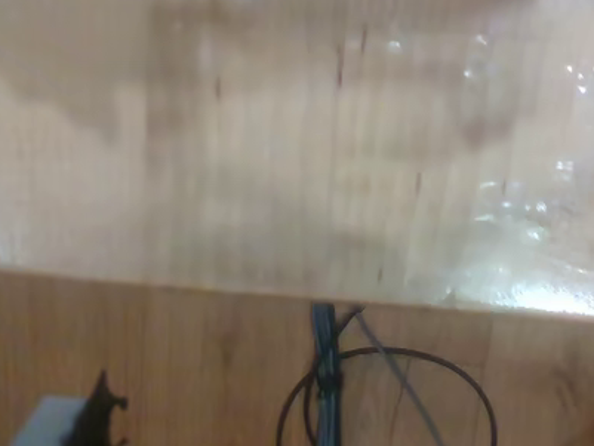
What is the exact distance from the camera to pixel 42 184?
0.212 metres

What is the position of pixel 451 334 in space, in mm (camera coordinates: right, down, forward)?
(155, 112, 907)

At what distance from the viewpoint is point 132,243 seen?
8.44 inches

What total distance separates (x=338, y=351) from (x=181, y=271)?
71.6 cm

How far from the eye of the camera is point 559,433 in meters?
0.927

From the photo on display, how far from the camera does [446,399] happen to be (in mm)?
928

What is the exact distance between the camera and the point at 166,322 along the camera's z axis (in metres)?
0.919

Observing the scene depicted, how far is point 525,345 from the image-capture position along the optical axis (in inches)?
35.52

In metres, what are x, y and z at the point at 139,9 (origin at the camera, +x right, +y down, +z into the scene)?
(-0.034, -0.046, 0.198)

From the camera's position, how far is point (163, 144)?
207mm

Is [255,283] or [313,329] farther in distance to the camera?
[313,329]

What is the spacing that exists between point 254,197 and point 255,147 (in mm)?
12

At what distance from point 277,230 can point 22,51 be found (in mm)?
68

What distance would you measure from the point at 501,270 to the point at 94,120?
0.099m

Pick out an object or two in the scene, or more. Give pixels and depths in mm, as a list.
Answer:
- wooden floor (184, 402): 942 mm

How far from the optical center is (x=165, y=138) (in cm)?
20.6

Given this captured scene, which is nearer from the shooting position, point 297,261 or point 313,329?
point 297,261
